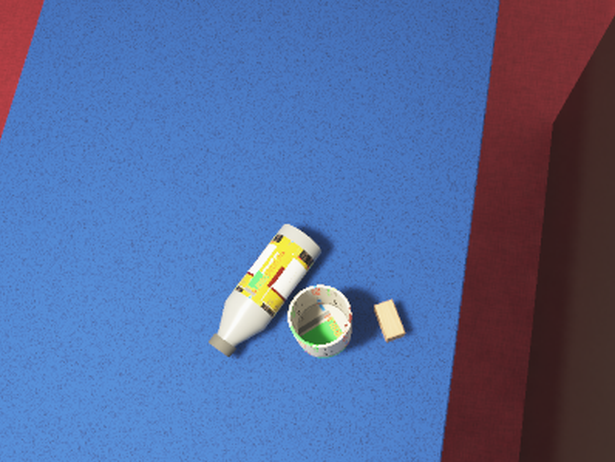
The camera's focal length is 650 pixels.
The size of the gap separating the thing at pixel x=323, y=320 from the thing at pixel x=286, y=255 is 2 centimetres.
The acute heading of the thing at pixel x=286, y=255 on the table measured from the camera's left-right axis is 54 degrees.
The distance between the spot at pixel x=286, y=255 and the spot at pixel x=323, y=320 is 9 centimetres.
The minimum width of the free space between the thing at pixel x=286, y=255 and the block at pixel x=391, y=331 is 9 centimetres.
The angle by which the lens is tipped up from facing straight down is 20 degrees.
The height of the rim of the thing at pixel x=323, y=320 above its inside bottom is 7 centimetres.
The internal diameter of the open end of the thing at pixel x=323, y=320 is 6 centimetres.
